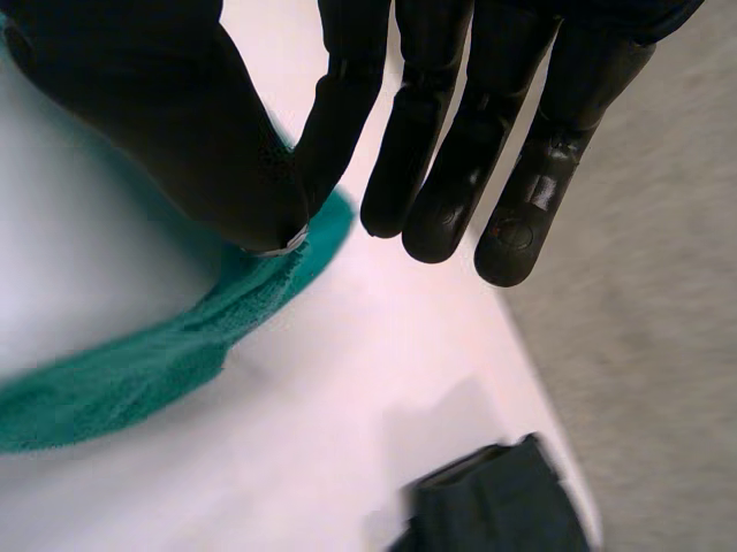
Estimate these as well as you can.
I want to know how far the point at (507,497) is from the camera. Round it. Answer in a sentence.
The range from the camera to the point at (507,497) is 17 inches.
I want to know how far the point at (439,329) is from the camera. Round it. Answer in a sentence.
The range from the camera to the point at (439,329) is 23 inches.
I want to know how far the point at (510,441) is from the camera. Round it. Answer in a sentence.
The range from the camera to the point at (510,441) is 24 inches.
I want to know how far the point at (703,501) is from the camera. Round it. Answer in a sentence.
The range from the camera to the point at (703,501) is 24 inches.
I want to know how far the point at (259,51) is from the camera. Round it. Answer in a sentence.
The range from the camera to the point at (259,51) is 21 inches.
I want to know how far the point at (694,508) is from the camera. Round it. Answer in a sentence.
The range from the camera to the point at (694,508) is 24 inches.
